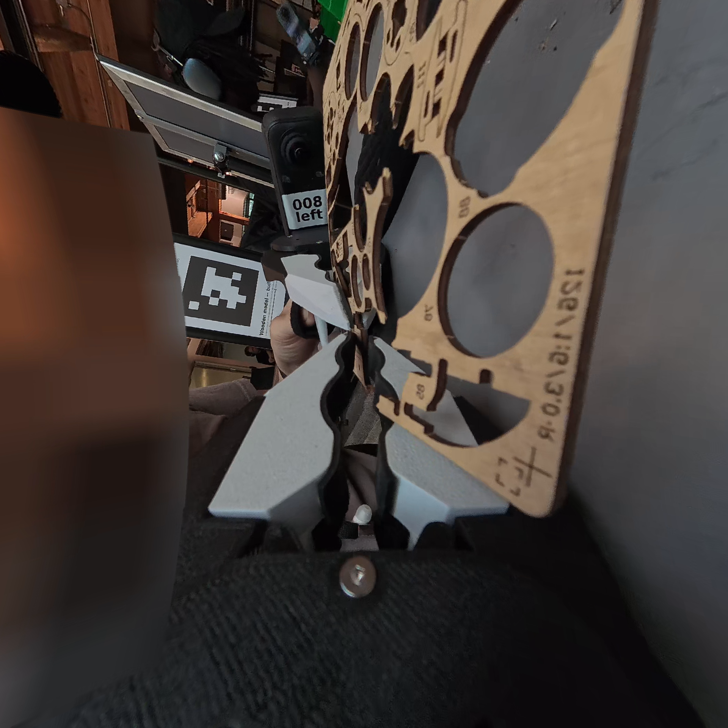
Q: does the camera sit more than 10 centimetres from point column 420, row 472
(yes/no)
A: No.
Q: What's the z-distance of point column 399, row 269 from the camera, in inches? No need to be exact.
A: 8 inches.
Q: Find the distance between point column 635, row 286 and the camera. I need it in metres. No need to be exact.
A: 0.07 metres.
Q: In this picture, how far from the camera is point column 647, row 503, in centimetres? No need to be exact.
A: 6 centimetres.
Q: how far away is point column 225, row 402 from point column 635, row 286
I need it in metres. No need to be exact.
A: 0.39 metres.
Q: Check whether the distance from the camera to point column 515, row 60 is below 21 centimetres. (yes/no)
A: Yes.
